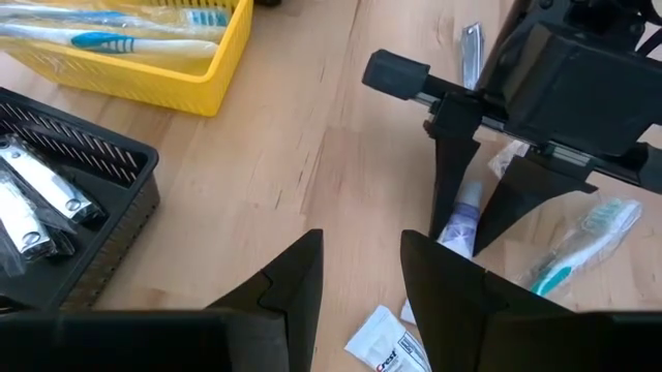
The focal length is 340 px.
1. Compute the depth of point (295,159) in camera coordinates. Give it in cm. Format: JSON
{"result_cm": 23.6}
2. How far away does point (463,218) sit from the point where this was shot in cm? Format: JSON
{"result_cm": 20.6}
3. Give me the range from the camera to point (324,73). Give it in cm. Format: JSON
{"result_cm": 26.9}
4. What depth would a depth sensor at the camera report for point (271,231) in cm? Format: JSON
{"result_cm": 21.4}
